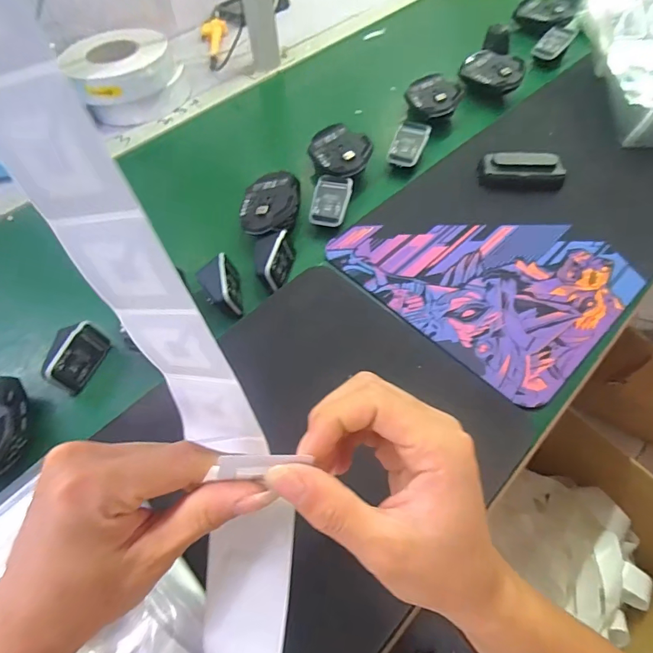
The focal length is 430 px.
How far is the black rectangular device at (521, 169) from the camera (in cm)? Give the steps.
Endpoints: (477, 169), (566, 172)
Actual size ≈ 11.9 cm
Apparent size = √((566 − 477)² + (172 − 169)²) = 89 px
Depth = focal length × actual size ÷ apparent size = 430 × 11.9 ÷ 89 = 57.5 cm
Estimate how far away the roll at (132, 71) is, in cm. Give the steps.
Endpoints: (98, 33), (154, 118)
Actual size ≈ 17.2 cm
Apparent size = √((154 − 98)² + (118 − 33)²) = 102 px
Depth = focal length × actual size ÷ apparent size = 430 × 17.2 ÷ 102 = 72.5 cm
